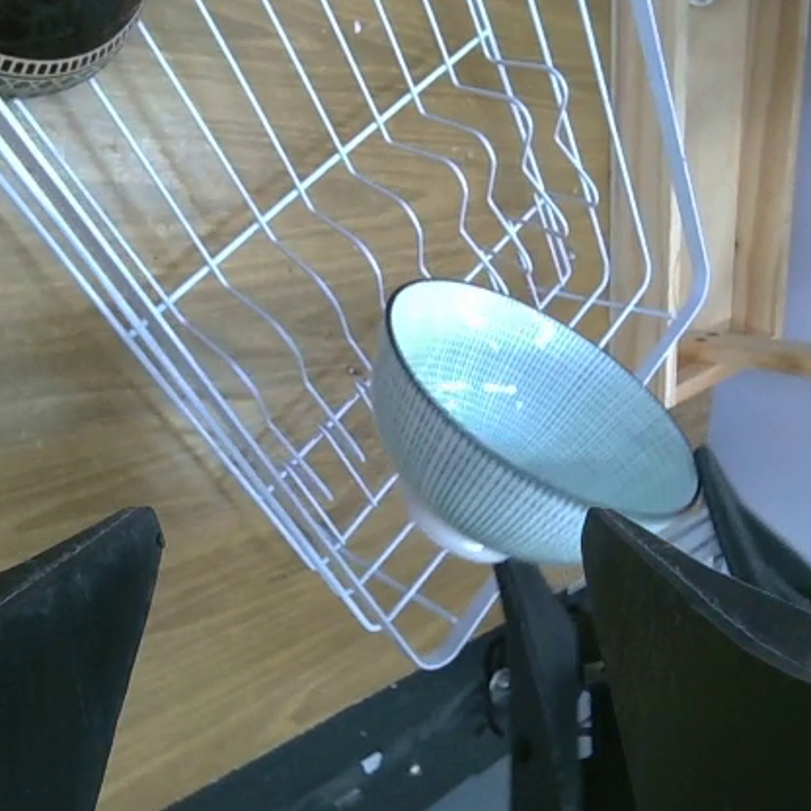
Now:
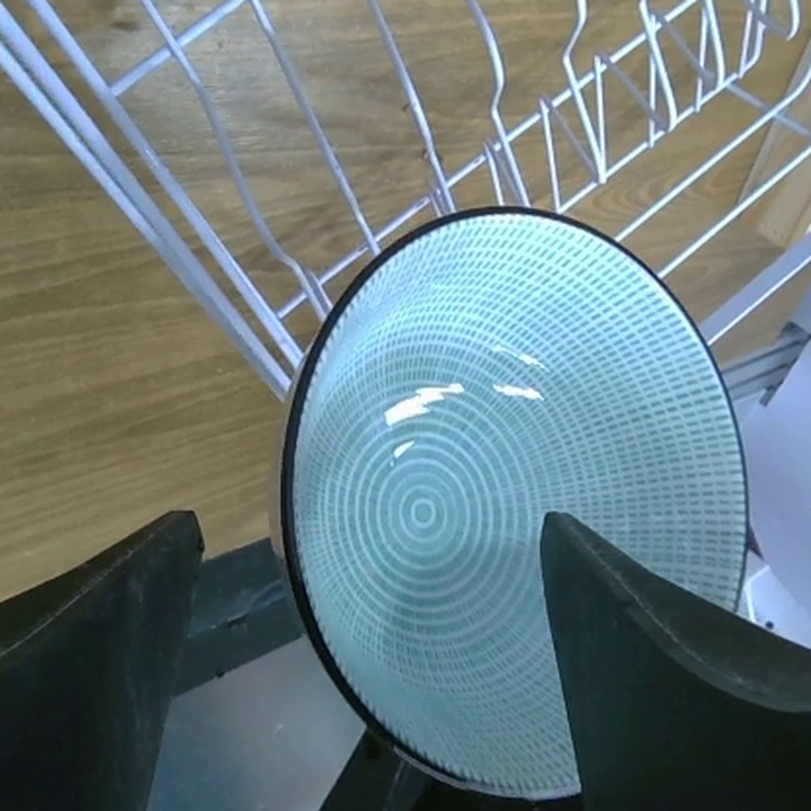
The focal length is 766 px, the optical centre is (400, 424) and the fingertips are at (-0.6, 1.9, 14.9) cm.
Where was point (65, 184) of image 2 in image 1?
[98, 413]
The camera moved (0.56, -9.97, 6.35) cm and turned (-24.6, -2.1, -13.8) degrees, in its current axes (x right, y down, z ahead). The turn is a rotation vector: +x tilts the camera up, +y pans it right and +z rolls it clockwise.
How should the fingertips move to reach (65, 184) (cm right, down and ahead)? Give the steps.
Match in image 1: (98, 413)
Lens distortion: small
With the camera's turn undone = (98, 413) rotated by (24.6, 2.1, 13.8) degrees = (149, -16)
Disparity in y = -16 - 184 = -200 px
Pixels from centre = -16 - 424 = -440 px
Depth = (focal length * move down - pixels from centre * move ahead) / disparity = (766 * (-9.97) - (-440) * 6.35) / (-200) = (-7637.02 - (-2794)) / (-200) = -4843.02 / (-200) = 24.2 cm
Right of the camera: about -10.7 cm
Down from the camera: about -7.7 cm
Offset = (right, down, depth) - fingertips = (-10.7, -7.7, 24.2) - (-0.6, 1.9, 14.9) = (-10.1, -9.6, 9.3) cm
Would closing now pinch that exact spot? no
